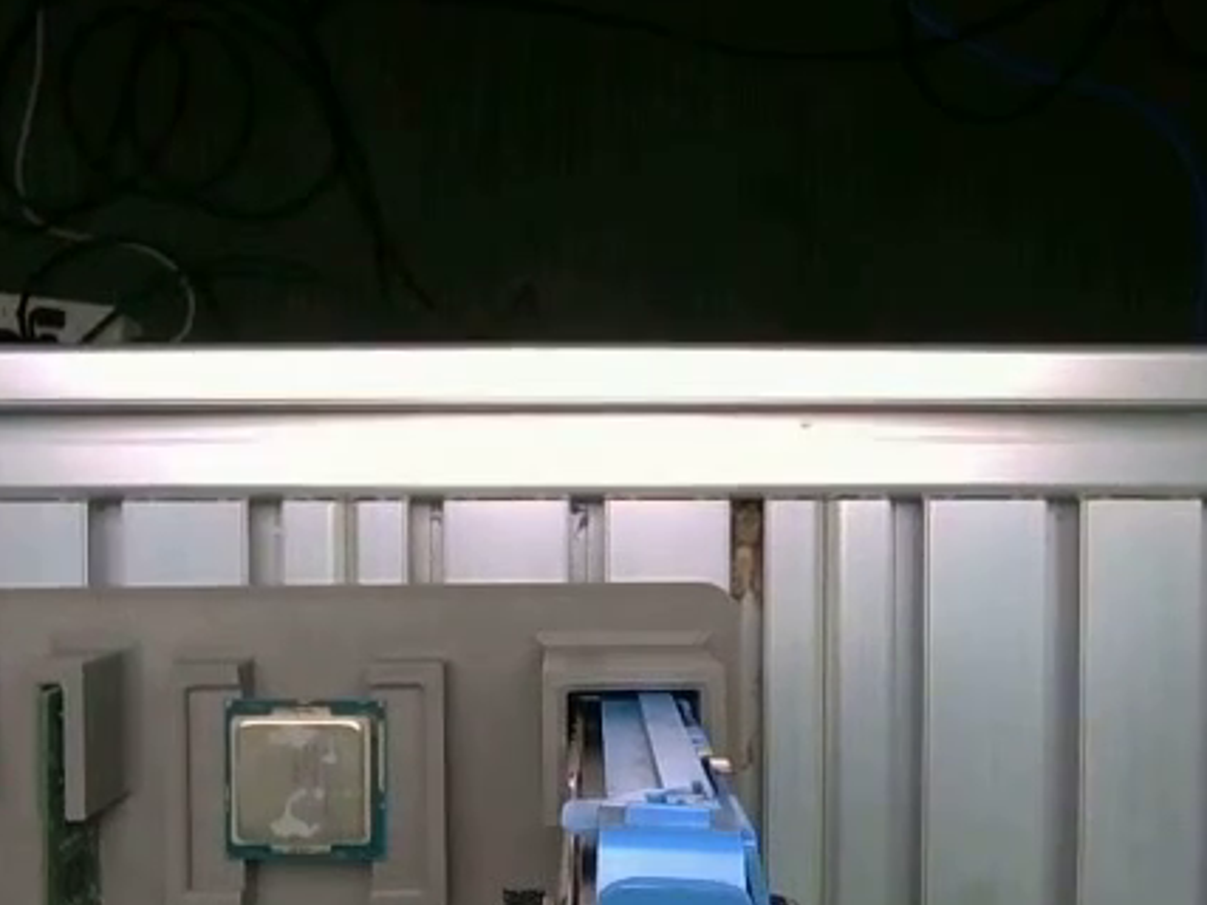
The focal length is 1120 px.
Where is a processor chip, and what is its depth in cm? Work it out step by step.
Location: (303, 762)
Opposite edges: (230, 779), (383, 779)
Apparent span = 383 - 230 = 153 px
True span ~ 3.5 cm
Distance = focal length * true span / apparent span = 1120 * 3.5 / 153 = 25.6 cm
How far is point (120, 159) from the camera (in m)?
1.10
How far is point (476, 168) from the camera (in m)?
1.10
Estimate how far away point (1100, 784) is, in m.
0.28
